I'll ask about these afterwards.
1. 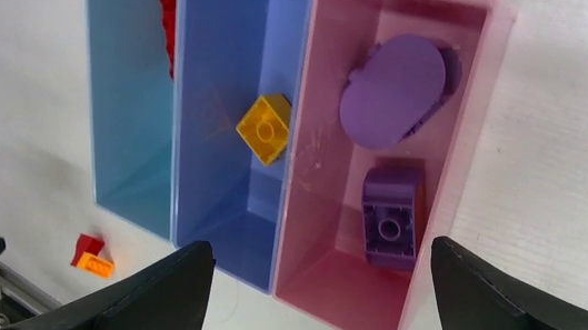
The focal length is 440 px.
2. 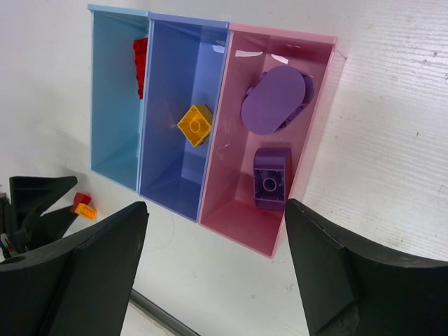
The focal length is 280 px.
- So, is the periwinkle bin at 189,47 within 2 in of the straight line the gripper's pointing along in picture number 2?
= Yes
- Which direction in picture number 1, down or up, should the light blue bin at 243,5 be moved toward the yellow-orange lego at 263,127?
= down
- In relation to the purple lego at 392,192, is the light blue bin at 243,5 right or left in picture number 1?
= left
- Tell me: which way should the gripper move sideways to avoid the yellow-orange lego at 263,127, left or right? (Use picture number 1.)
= right
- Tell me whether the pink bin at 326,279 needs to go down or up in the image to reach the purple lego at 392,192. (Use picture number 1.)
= up
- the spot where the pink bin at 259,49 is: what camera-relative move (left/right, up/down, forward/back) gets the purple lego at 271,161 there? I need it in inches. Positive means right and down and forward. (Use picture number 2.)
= (-0.5, -3.8, -0.7)
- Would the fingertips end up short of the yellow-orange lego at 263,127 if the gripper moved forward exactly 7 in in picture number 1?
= No
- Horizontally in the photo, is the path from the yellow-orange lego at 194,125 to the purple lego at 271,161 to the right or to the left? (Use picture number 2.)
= right
